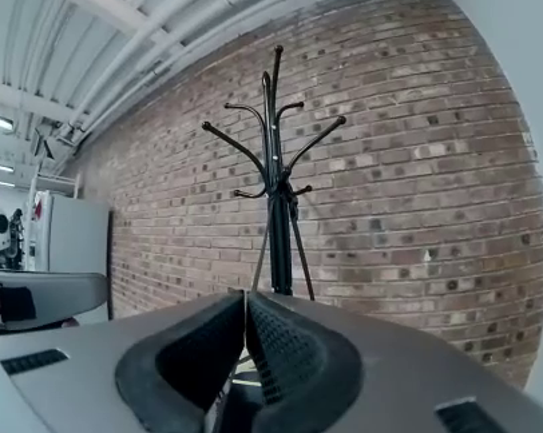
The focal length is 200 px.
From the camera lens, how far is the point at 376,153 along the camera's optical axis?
2.307 feet

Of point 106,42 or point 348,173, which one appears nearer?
point 348,173

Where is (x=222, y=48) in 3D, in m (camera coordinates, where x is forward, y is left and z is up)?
(1.096, 0.313, 1.168)

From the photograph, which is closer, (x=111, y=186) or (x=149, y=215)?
(x=149, y=215)

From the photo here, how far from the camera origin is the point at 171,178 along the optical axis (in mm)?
1175

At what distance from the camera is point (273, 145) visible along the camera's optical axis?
1.828 ft

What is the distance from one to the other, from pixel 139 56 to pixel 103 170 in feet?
4.18

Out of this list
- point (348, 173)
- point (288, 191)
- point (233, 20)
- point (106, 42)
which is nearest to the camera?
point (288, 191)

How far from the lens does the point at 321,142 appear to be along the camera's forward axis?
794 millimetres

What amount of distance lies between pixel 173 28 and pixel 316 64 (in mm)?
1313

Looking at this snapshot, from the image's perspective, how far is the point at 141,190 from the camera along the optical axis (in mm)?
1329

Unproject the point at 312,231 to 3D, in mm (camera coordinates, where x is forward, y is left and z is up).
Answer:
(792, -159, -61)

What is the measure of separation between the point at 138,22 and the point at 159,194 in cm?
138.9

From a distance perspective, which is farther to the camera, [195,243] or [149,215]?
[149,215]

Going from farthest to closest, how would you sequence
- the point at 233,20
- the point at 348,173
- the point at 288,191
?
1. the point at 233,20
2. the point at 348,173
3. the point at 288,191

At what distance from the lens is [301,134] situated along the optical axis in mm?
831

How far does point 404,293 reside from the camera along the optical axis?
64.2cm

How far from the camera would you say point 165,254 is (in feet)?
3.78

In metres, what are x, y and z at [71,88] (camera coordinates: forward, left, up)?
(1.438, 2.402, 1.503)

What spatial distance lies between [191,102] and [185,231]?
876mm

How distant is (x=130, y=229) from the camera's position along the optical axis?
1.36 m

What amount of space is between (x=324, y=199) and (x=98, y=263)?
1847 millimetres

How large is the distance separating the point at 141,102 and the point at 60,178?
6.033 ft
